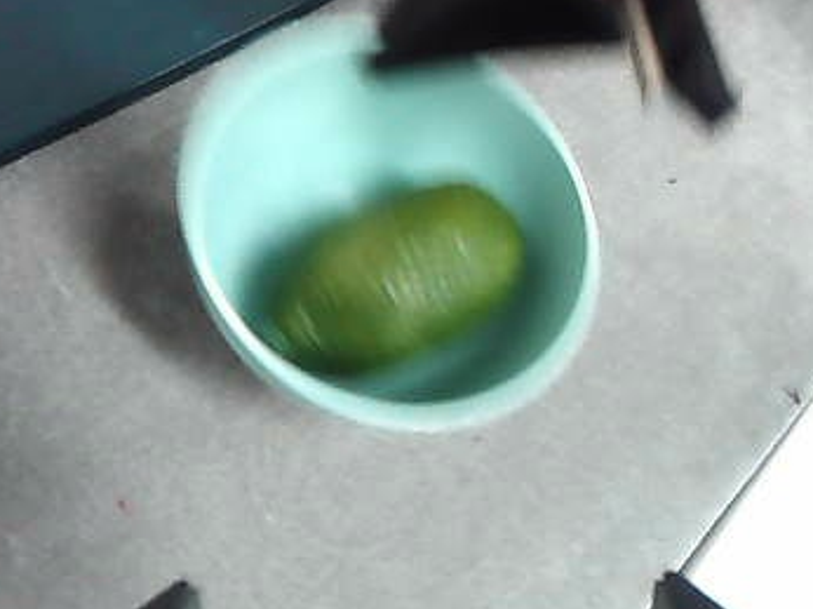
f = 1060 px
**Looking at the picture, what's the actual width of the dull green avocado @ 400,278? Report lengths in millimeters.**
51 mm

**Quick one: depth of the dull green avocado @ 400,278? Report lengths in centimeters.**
33.9 cm

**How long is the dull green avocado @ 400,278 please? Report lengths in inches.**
3.5 in

